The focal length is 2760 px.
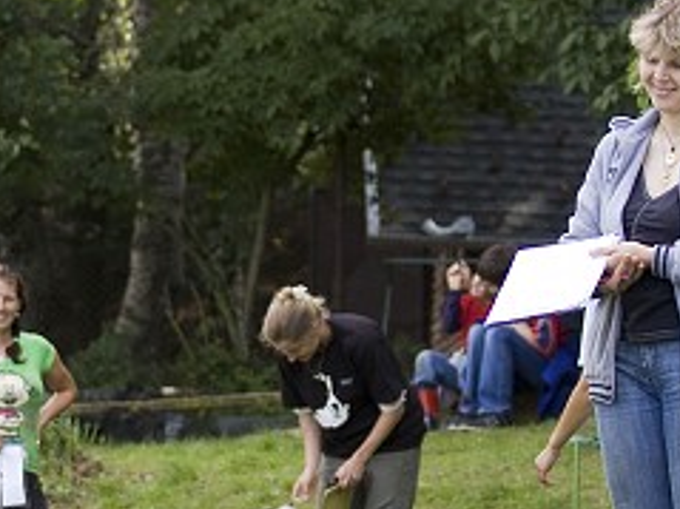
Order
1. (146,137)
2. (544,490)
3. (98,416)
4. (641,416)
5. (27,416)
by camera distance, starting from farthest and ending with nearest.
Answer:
(146,137) > (98,416) > (544,490) > (27,416) > (641,416)

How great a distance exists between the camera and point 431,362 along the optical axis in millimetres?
21045

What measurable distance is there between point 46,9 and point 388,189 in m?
4.34

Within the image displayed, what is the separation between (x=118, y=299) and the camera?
29.5m

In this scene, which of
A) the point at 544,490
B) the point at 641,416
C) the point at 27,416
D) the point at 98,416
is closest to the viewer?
the point at 641,416

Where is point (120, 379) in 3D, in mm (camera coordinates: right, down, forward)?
(-2048, 1171, 25725)

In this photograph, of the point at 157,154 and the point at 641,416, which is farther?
the point at 157,154

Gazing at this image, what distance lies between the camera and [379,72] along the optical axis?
23785mm

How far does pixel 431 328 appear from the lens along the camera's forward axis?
26751mm

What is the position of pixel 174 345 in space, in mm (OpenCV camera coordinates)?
(-1687, 931, 28157)

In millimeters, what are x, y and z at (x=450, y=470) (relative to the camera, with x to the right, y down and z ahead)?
(728, 1420, 18139)

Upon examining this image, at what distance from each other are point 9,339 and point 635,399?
497 centimetres

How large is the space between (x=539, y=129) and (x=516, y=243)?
1.95 m

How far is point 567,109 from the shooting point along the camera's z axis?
85.1ft

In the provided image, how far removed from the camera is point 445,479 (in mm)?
17870

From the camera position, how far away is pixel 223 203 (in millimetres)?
28227

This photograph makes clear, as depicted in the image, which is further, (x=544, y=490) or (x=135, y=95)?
(x=135, y=95)

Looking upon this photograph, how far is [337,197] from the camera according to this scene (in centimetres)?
2680

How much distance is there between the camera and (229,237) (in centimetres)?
2888

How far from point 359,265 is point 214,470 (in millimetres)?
8833

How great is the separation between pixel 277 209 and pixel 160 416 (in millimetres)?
7674

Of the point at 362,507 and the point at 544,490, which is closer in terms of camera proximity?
the point at 362,507

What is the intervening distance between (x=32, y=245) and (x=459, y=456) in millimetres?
11074
